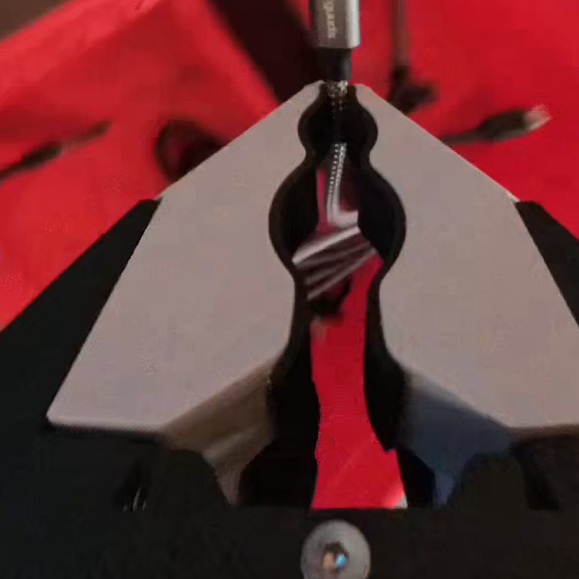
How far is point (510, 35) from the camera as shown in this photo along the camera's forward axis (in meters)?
0.31

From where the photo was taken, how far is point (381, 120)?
110mm

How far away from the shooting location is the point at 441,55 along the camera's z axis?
0.34 metres

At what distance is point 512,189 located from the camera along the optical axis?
1.085 ft

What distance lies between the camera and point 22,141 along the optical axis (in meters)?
0.26

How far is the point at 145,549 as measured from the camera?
59 millimetres

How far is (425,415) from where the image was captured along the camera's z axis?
7.4 cm

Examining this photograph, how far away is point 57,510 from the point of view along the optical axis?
66mm

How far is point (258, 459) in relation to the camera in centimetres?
28.5
